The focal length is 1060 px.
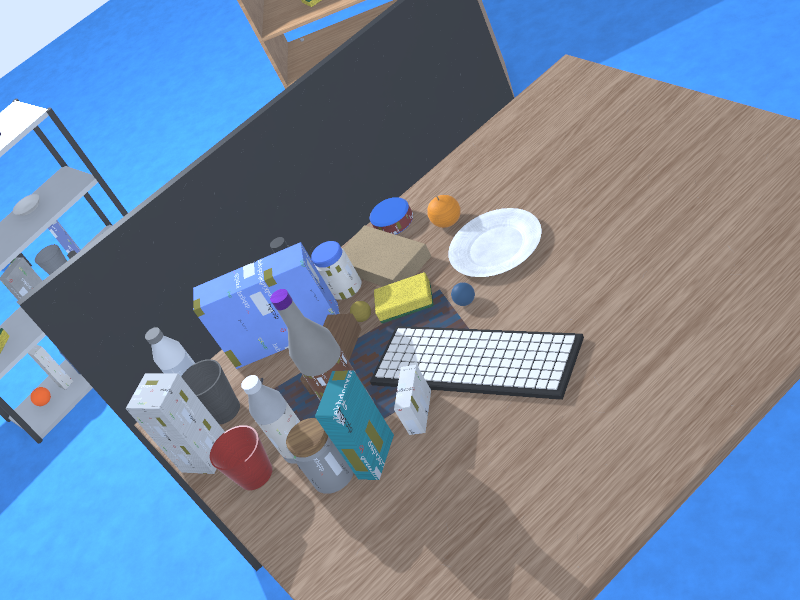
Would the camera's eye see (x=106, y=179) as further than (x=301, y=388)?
Yes

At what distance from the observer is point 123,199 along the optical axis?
172.86 inches

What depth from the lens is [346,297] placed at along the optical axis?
2045mm

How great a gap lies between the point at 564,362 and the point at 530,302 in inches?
7.16

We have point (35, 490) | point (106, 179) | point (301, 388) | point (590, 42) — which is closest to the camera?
point (301, 388)

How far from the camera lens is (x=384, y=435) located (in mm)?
1732

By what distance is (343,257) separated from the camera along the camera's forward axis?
200.4 centimetres

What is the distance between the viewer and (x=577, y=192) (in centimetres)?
201.7

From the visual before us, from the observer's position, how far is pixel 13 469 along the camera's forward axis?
3.439m

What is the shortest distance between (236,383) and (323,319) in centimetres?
20.6

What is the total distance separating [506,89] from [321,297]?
0.981 meters

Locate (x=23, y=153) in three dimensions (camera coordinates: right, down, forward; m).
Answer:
(-1.799, -0.700, 5.059)

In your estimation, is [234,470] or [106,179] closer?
[234,470]

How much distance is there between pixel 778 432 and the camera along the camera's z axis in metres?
2.473

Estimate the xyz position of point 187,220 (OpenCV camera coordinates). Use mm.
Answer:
(-453, -170, 2259)

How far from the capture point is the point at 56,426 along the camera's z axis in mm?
3510

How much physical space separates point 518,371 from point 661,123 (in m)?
0.649
